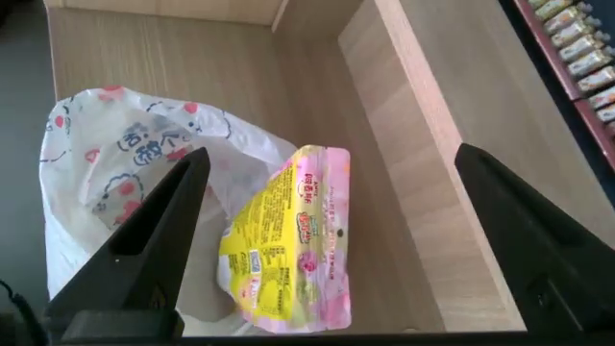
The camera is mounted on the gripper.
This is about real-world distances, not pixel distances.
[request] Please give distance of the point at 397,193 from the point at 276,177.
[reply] Approximately 29.1 centimeters
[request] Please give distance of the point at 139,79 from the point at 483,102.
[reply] Approximately 44.5 centimeters
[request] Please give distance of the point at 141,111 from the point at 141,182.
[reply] Approximately 9.9 centimeters
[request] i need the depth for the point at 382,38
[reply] Approximately 54.4 centimeters
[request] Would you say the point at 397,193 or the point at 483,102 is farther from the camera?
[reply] The point at 397,193
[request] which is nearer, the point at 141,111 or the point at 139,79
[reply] The point at 141,111
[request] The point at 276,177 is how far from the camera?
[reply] Approximately 34.9 centimeters
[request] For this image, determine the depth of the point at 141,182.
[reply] Approximately 39.5 centimeters
